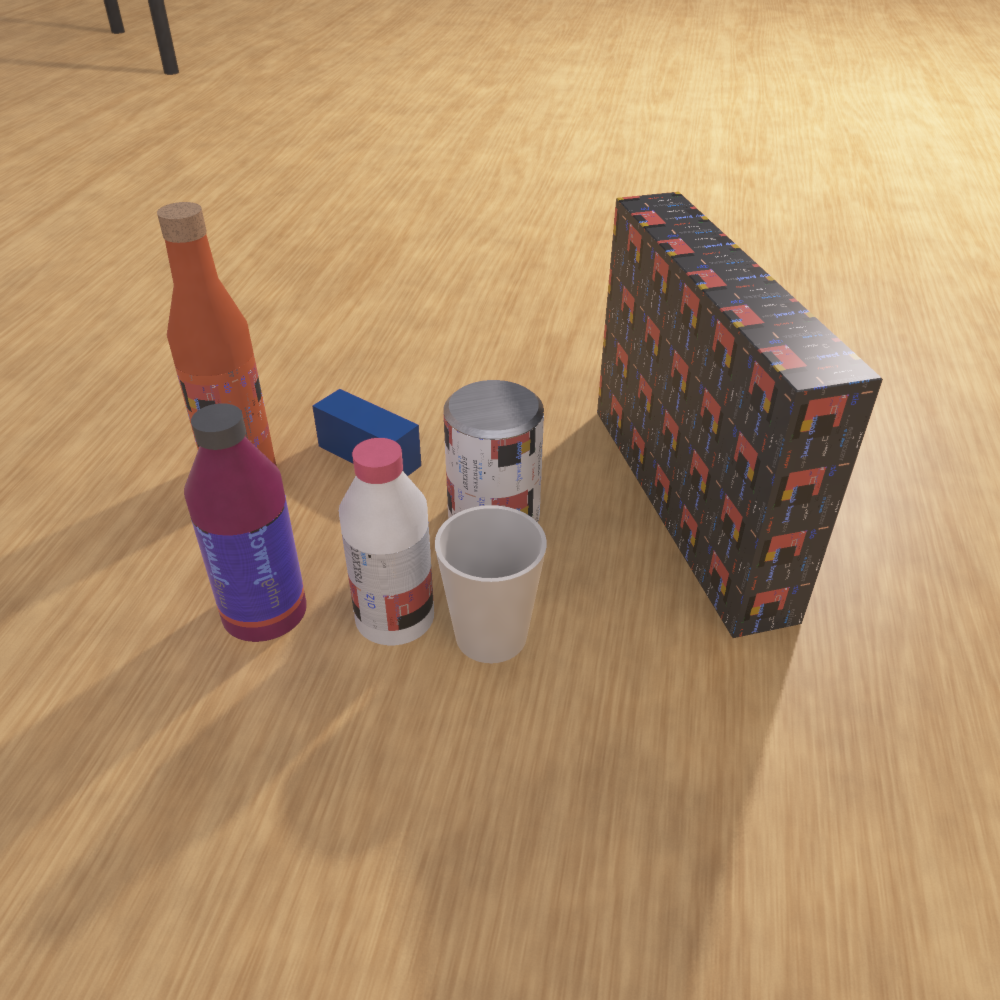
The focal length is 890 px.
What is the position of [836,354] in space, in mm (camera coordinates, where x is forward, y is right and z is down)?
(518, 197, -85)

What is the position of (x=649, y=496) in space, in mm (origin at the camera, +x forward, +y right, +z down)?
(733, 124, -3)

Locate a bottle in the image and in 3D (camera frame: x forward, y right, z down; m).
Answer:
(387,546), at (0.556, -0.071, 0.029)

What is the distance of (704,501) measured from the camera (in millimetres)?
629

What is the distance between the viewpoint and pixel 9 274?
104.9cm

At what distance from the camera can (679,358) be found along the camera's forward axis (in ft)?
2.072

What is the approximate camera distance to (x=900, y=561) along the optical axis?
0.681m

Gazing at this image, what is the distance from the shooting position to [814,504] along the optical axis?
55.2 cm

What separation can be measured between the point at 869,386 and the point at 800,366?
0.128 ft

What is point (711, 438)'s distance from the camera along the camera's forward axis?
602 millimetres

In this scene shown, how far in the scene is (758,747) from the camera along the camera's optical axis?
55.4 cm

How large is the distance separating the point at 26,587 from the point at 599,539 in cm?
43.4

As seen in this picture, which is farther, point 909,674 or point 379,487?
point 909,674

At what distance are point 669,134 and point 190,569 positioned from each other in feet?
3.690

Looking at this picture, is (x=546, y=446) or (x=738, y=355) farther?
(x=546, y=446)

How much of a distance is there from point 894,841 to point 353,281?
0.802 m

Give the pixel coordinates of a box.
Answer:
[728,409]

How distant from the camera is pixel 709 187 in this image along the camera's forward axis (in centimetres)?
126.4

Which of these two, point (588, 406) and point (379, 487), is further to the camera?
point (588, 406)
